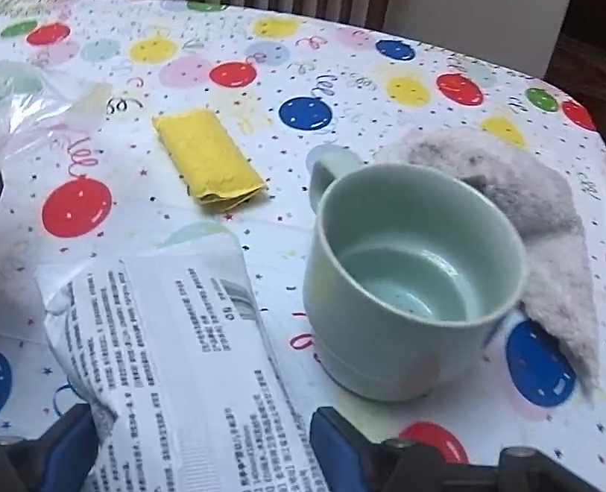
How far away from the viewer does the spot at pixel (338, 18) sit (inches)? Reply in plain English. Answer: Measured from the camera, the spot at pixel (338, 18) is 44.2 in away.
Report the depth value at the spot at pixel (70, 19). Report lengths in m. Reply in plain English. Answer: The spot at pixel (70, 19) has a depth from the camera of 0.483 m.
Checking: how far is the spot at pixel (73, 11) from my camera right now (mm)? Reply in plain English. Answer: The estimated depth of the spot at pixel (73, 11) from the camera is 496 mm.
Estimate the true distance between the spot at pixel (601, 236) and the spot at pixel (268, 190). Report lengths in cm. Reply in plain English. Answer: The distance of the spot at pixel (601, 236) from the spot at pixel (268, 190) is about 23.6 cm.
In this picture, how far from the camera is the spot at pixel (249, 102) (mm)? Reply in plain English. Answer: In this image, the depth of the spot at pixel (249, 102) is roughly 400 mm.
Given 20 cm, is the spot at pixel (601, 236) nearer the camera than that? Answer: No
